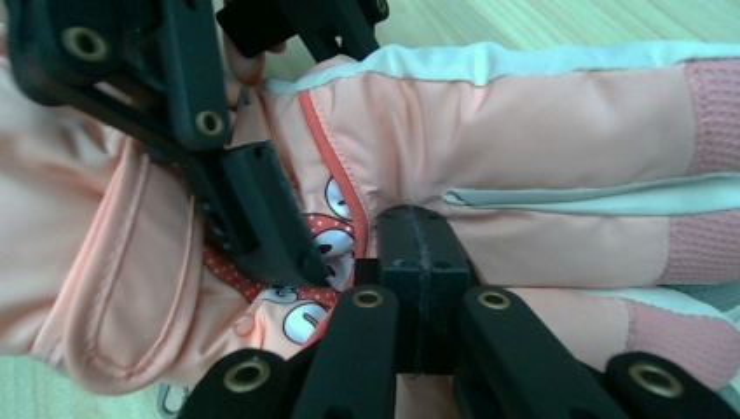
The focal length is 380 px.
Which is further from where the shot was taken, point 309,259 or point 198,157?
point 309,259

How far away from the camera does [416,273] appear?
0.070m

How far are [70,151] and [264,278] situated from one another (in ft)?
0.200

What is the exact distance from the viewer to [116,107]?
0.067 metres

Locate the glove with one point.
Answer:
(524, 131)

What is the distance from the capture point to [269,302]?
120 millimetres

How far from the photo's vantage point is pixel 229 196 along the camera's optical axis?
0.085 meters

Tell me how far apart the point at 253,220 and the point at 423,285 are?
0.045m

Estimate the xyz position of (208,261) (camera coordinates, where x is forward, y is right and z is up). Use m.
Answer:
(0.119, -0.050, -0.016)

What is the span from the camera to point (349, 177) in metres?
0.107

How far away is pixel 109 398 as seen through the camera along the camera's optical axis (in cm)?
12.3

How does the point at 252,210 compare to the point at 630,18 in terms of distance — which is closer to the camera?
the point at 252,210

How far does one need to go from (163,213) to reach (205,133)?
0.048m

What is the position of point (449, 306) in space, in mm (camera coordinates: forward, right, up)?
(72, 15, -19)

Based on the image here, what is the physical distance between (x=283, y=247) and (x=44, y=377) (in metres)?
0.105

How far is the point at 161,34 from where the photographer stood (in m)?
0.070

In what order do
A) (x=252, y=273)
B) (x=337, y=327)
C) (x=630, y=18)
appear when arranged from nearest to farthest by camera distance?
(x=337, y=327) → (x=252, y=273) → (x=630, y=18)

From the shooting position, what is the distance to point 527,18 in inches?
7.53
